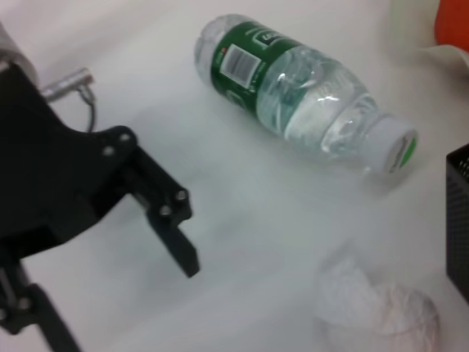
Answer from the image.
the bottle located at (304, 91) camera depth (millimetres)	306
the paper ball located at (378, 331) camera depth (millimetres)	262
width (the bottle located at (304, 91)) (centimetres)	5.8
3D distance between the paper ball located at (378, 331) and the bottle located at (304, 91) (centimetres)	14.7
